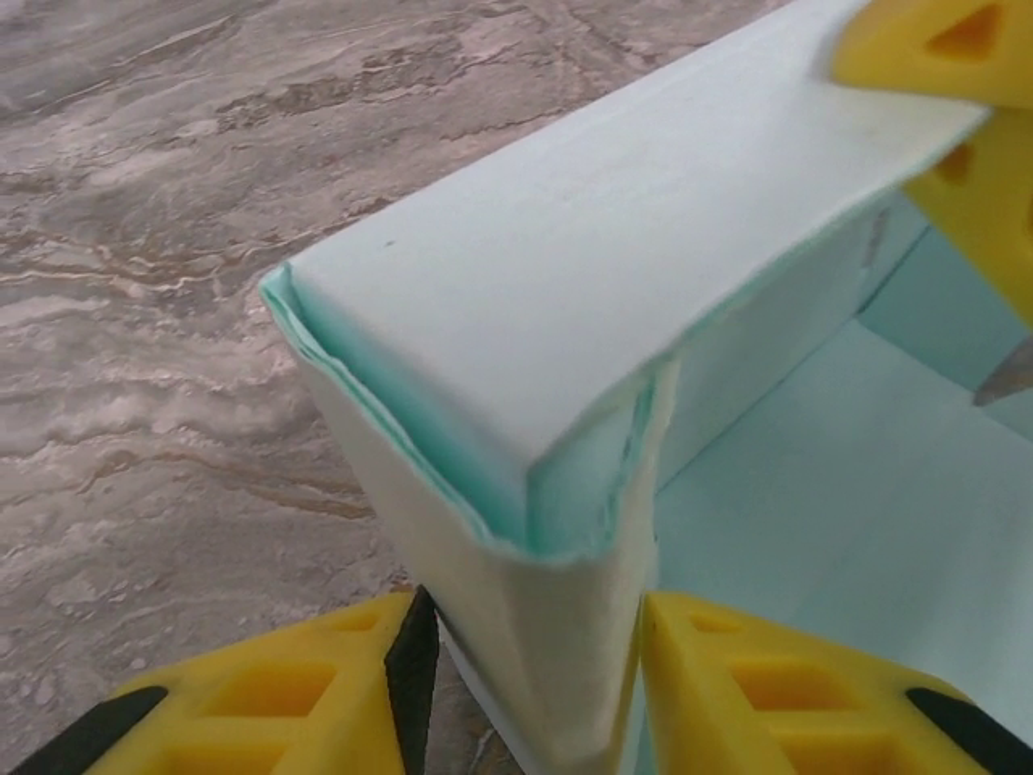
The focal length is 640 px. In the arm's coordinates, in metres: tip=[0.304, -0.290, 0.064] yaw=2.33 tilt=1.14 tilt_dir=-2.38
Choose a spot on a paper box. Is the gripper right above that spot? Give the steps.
Paper box: pixel (669, 346)
Spot straight below the gripper: (533, 626)
Error right in the picture ≈ 0.013 m
Error up in the picture ≈ 0.007 m
Picture right, in the arm's axes = (cos(yaw), sin(yaw)) = (cos(2.33), sin(2.33)) = (-0.688, 0.725)
Picture up, in the arm's axes = (-sin(yaw), cos(yaw)) = (-0.725, -0.688)
Move = error right × picture right + error up × picture up = 0.013 × (-0.688, 0.725) + 0.007 × (-0.725, -0.688) = (-0.014, 0.005) m
Target = tip + move = (0.304, -0.290) + (-0.014, 0.005) = (0.290, -0.285) m
Distance to move = √((-0.014)² + 0.005²) = 0.015 m
Lined up (within 0.02 m)? 0.015 < 0.02, so yes
